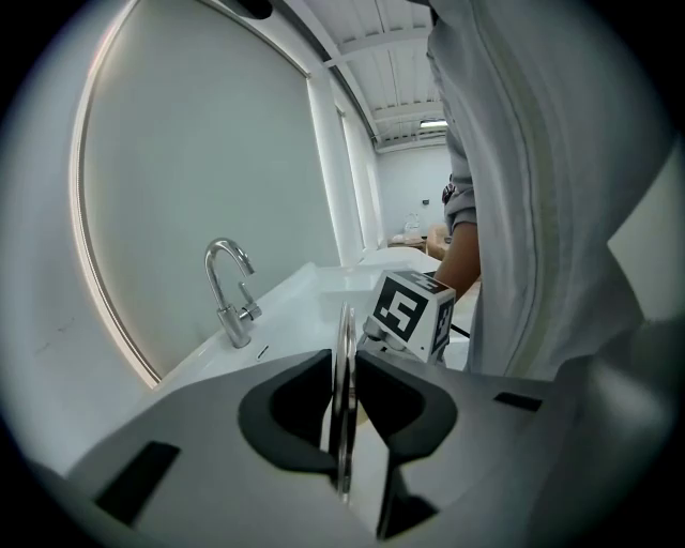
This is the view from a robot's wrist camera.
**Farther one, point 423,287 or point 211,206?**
Point 211,206.

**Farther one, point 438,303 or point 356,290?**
Point 356,290.

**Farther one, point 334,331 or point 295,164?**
Point 295,164.

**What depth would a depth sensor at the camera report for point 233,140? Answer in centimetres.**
It's about 49.8 cm away.

